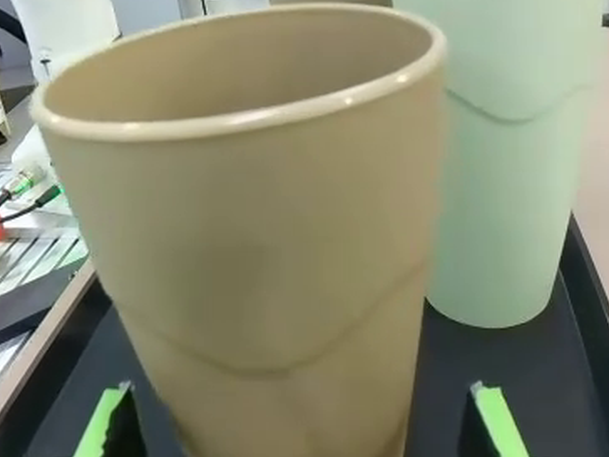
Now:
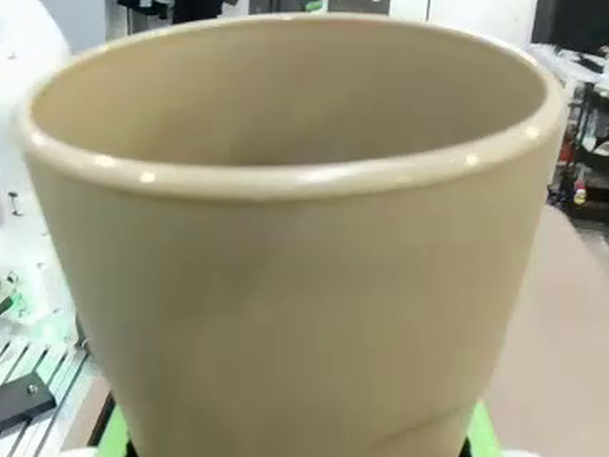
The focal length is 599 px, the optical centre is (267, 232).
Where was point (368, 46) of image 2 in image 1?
moved
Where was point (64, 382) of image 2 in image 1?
hidden
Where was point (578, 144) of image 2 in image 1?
out of view
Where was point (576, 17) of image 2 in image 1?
out of view
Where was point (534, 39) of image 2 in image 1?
out of view
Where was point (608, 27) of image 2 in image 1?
out of view
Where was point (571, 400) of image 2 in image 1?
out of view
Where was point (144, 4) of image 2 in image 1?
out of view
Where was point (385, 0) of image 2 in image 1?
out of view
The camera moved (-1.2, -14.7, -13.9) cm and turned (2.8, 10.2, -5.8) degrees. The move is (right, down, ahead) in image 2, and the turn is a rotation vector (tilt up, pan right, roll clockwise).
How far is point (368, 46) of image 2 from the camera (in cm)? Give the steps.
Match in image 1: it moved, so can't triangulate
Estimated depth ≈ 10.9 cm
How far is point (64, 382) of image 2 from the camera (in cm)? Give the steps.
Match in image 1: hidden, so can't triangulate
Estimated depth ≈ 72.1 cm
